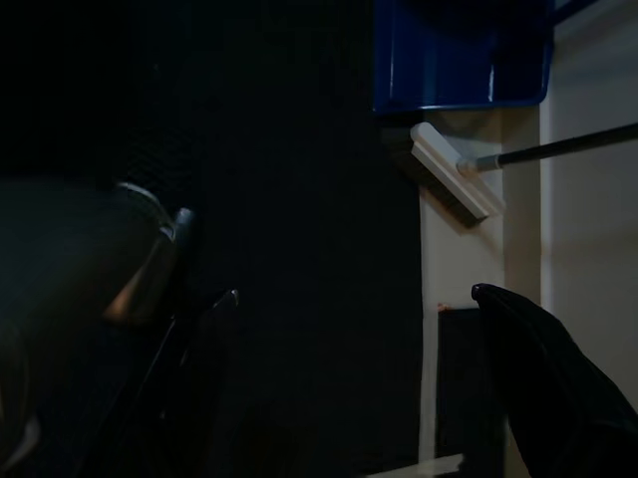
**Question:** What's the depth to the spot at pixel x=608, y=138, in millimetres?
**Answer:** 411mm

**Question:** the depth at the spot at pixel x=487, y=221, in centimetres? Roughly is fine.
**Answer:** 67cm

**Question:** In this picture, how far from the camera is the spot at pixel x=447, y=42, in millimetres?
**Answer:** 621mm

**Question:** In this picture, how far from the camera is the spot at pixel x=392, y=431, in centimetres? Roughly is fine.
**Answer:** 66cm

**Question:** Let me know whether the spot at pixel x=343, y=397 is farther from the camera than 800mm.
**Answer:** No

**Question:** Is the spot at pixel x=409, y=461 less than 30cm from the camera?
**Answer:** No

